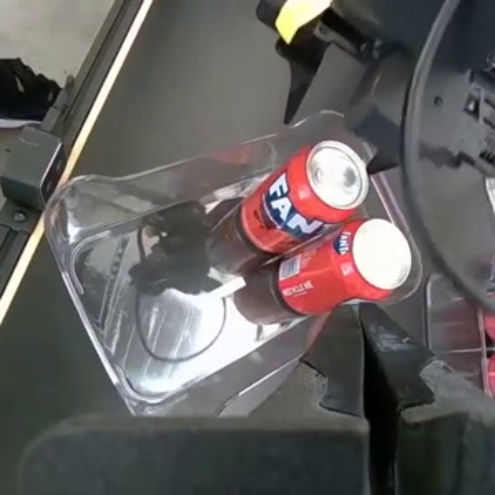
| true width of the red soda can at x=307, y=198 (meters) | 0.061 |
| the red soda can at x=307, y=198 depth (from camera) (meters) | 0.322 |
